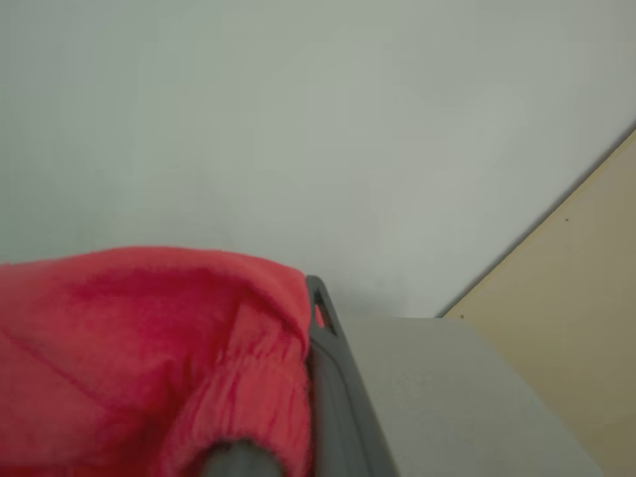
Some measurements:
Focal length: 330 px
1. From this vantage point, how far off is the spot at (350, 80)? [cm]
Roughly 40.7 cm from the viewpoint.
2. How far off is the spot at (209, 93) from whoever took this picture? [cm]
Estimated at 41.8 cm.
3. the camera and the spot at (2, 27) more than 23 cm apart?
yes
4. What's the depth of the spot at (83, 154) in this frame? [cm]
I'd estimate 40.3 cm.
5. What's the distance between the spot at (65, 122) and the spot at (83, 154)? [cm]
It comes to 4.1 cm.
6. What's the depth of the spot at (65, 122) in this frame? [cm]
It's 37.5 cm away.
